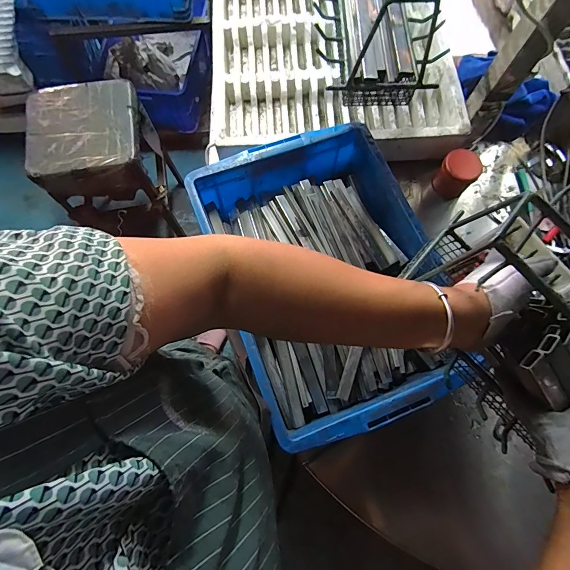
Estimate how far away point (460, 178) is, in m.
0.757
